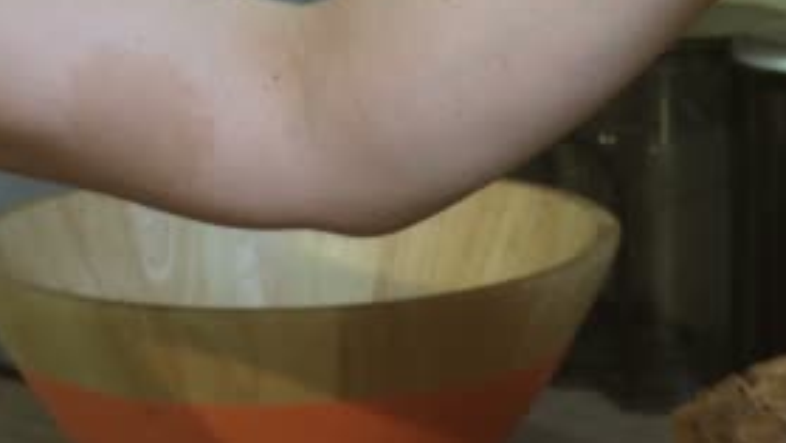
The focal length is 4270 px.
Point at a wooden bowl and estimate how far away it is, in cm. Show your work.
Location: (294, 354)
Opposite edges: (18, 365), (564, 348)
Size in the image = √((564 − 18)² + (365 − 348)²) = 546 px
Physical size ≈ 23.4 cm
Distance = focal length × physical size ÷ size in the image = 4270 × 23.4 ÷ 546 = 183.0 cm
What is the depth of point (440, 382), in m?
1.808
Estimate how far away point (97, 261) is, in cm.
195.0
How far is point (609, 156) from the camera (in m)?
2.019
